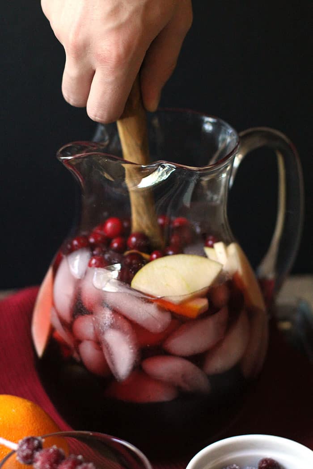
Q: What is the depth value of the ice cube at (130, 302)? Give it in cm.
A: 58.9 centimetres
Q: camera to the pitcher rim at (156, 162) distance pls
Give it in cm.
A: 58.2 centimetres
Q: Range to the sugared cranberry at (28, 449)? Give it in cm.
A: 52.9 centimetres
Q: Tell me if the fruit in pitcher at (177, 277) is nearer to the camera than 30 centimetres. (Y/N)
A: N
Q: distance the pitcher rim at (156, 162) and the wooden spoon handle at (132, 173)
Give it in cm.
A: 2.1 centimetres
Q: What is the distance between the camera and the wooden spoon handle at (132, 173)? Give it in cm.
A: 59.4 centimetres
